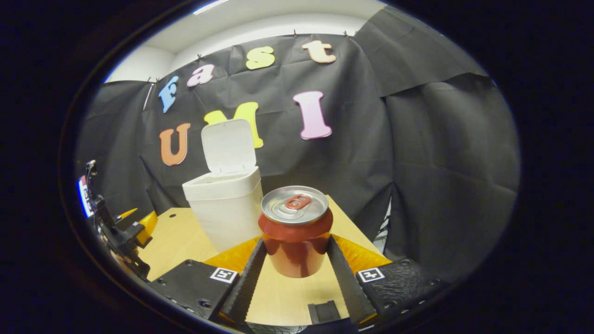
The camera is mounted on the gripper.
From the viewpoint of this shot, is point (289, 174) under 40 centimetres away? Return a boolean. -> false
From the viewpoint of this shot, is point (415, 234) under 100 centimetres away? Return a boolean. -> true
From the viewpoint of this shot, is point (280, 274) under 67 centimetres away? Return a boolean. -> true
